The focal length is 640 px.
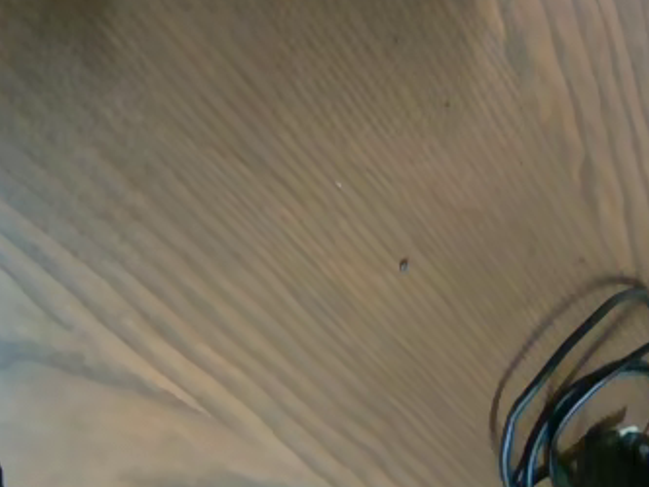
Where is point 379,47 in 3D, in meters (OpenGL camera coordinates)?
(0.018, 0.067, -0.219)

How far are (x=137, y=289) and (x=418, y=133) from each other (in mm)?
117

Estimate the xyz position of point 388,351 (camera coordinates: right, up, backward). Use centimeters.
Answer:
(2.7, -4.7, -27.6)

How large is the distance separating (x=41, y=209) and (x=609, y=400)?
0.341 m

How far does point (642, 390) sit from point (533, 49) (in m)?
0.250

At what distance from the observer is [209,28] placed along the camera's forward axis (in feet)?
0.613

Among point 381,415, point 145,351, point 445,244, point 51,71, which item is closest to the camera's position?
point 51,71

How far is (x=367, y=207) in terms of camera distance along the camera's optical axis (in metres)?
0.242

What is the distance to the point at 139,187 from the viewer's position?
0.635 ft

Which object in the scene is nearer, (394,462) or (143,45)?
(143,45)

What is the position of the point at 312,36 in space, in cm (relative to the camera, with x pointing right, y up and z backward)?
(-0.4, 6.7, -20.5)

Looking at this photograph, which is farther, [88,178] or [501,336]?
[501,336]

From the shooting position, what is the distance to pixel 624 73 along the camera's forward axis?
0.943ft

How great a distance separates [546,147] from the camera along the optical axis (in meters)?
0.280

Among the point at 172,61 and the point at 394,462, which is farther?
the point at 394,462

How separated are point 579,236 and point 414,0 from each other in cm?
15.4

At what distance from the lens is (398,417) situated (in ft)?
0.975

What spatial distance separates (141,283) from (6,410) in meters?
0.060

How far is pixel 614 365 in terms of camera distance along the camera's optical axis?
374 mm

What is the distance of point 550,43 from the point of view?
10.20 inches

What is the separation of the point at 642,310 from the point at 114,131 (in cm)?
31.0

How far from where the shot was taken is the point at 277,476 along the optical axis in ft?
0.890

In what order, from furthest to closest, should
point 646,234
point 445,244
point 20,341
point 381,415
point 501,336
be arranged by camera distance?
point 646,234 → point 501,336 → point 381,415 → point 445,244 → point 20,341
